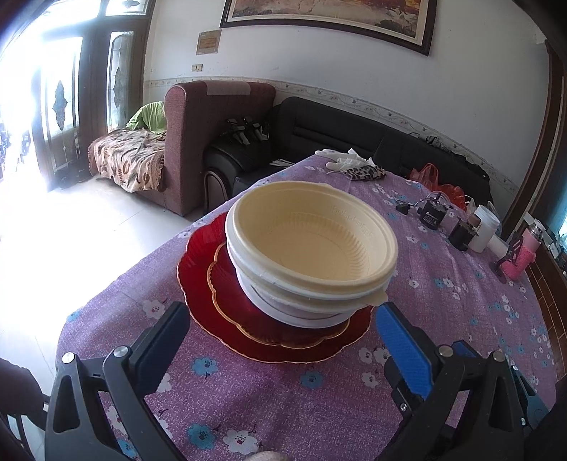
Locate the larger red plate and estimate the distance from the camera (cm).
<198, 262>, 21.1 centimeters
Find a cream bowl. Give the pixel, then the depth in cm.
<313, 244>, 23.1 centimeters
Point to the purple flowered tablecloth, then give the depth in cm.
<270, 402>, 14.3 centimeters
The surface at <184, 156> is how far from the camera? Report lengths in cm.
118.6 centimeters
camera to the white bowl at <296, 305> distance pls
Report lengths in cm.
13.7 centimeters
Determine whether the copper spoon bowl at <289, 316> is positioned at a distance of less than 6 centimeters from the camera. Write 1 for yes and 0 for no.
Not visible
